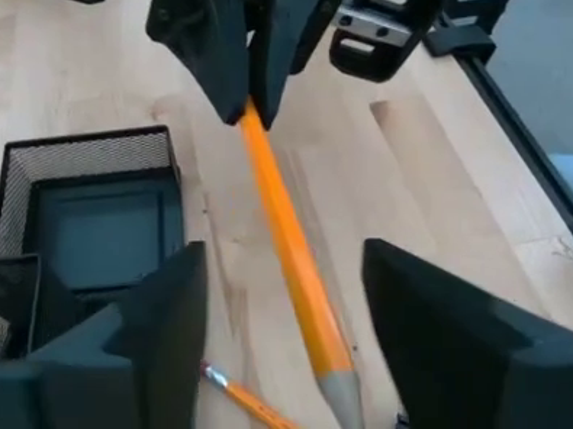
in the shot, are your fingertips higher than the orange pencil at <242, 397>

yes

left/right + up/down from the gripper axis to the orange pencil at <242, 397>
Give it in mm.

8 mm to the left, then 143 mm down

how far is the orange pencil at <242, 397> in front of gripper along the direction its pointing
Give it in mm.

~97 mm

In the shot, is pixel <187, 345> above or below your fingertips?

below

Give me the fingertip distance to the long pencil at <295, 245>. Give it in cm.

~0.6 cm

